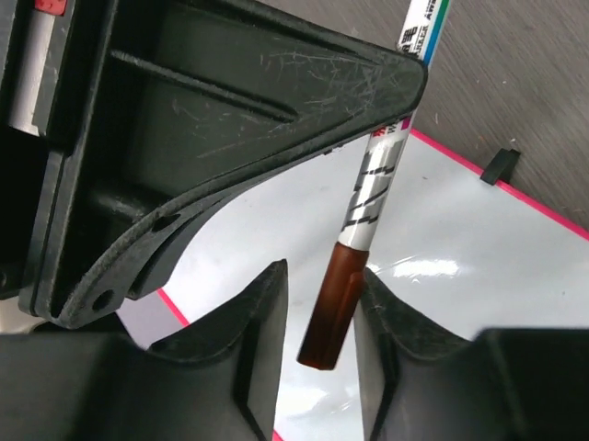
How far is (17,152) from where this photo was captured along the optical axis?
10.5 cm

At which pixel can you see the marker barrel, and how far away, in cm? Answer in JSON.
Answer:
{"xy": [368, 194], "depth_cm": 11.1}

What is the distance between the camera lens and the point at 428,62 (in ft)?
0.34

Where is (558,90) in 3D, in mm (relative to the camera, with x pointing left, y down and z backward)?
(-207, -102, -295)

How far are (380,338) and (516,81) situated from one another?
0.32 meters

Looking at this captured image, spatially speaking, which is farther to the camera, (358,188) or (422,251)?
(422,251)

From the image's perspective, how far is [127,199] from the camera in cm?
11.0

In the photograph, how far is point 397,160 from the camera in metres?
0.11

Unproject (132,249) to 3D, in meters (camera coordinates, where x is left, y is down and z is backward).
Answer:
(0.044, 0.008, -0.111)

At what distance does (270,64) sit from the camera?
0.11 meters

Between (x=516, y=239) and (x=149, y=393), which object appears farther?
(x=516, y=239)

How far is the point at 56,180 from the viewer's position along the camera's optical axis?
10.5cm

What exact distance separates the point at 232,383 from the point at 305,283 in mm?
287

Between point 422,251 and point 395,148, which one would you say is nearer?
point 395,148

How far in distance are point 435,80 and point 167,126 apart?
0.33 m

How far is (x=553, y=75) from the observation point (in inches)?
11.60

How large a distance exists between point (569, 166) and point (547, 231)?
0.06 meters

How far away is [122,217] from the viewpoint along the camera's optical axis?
111 millimetres
